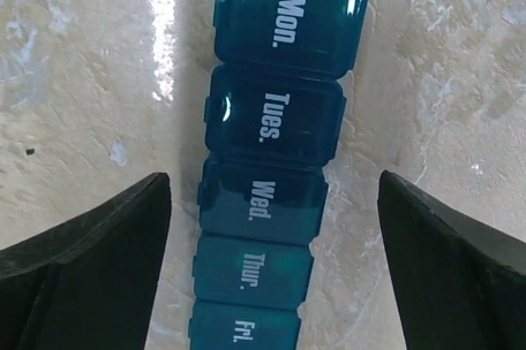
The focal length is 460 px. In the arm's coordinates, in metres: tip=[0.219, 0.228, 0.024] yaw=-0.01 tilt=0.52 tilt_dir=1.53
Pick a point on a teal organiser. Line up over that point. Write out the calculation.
Teal organiser: at (279, 132)
Where the gripper would land: (273, 182)
Error right in the picture: about 0.002 m
Error up in the picture: about 0.020 m
Picture right, in the arm's axes = (cos(yaw), sin(yaw)) = (cos(-0.01), sin(-0.01)) = (1.000, -0.010)
Picture up, in the arm's axes = (-sin(yaw), cos(yaw)) = (0.010, 1.000)
Move = error right * picture right + error up * picture up = 0.002 * (1.000, -0.010) + 0.020 * (0.010, 1.000) = (0.002, 0.020) m
Goal = tip + move = (0.219, 0.228) + (0.002, 0.020) = (0.221, 0.248) m
Distance to move = sqrt(0.002^2 + 0.020^2) = 0.02010 m
Lined up to begin with (within 0.02 m)? 0.02010 >= 0.02, so no
